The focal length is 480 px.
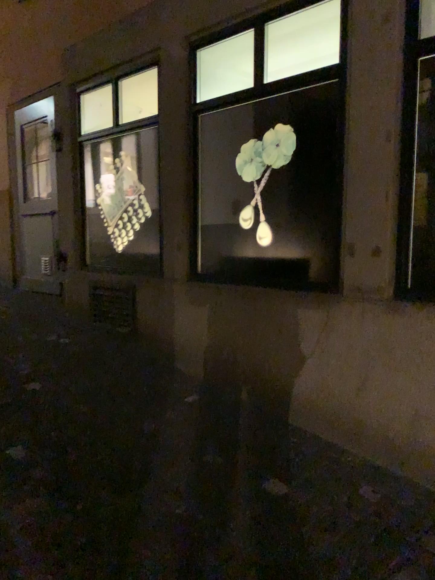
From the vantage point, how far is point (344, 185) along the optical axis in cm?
251

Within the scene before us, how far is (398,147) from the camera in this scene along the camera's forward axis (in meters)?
2.32

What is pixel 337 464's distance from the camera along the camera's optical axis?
243 centimetres

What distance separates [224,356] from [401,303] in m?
1.23

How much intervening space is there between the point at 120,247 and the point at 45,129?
5.15 feet

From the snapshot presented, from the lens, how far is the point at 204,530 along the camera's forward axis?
1.89 m

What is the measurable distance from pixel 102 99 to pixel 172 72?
0.93m

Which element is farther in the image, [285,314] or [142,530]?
[285,314]

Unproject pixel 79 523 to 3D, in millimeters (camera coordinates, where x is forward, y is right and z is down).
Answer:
(1885, -539, 941)

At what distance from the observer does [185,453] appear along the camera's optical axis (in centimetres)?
244

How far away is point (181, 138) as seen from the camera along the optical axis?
336 cm

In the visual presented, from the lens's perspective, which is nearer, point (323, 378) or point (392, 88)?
point (392, 88)

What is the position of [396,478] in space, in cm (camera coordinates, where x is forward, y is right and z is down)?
(234, 88, 95)

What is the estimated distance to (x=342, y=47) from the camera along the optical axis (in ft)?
8.16

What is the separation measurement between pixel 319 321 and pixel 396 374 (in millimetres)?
486

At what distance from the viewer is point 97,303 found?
418 centimetres

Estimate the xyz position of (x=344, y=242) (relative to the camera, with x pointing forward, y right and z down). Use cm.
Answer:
(252, 67, -22)

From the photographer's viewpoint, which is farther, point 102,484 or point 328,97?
point 328,97

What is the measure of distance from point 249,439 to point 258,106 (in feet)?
6.67

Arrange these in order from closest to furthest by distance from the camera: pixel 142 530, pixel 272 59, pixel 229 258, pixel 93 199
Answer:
pixel 142 530 → pixel 272 59 → pixel 229 258 → pixel 93 199

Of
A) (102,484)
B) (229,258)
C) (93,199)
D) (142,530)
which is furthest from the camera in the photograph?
(93,199)

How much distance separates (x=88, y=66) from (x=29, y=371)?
2.61 meters

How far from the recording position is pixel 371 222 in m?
2.43
